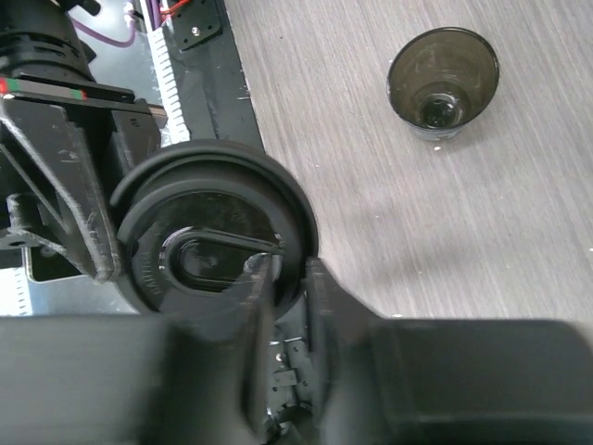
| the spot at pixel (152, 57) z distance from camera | 522 mm |
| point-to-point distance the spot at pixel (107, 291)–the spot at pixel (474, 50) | 541 mm |
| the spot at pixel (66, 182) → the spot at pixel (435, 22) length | 409 mm |
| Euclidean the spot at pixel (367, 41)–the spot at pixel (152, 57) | 311 mm |
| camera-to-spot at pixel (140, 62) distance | 529 mm |
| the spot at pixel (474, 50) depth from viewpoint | 302 mm |
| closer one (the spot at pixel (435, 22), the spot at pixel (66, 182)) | the spot at pixel (66, 182) |
